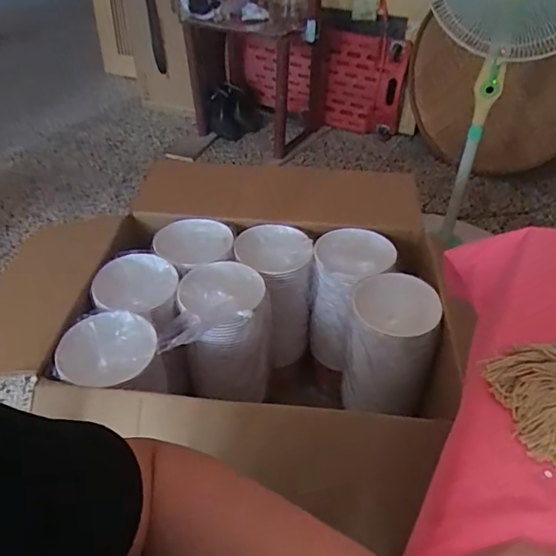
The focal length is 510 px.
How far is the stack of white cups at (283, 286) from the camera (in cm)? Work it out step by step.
Edge pixels: (255, 225), (300, 358)
Physical size ≈ 31.3 cm
Size in pixels = √((300 - 255)² + (358 - 225)²) = 140 px
Distance from the camera = focal length · physical size / size in pixels = 510 · 31.3 / 140 = 114.0 cm
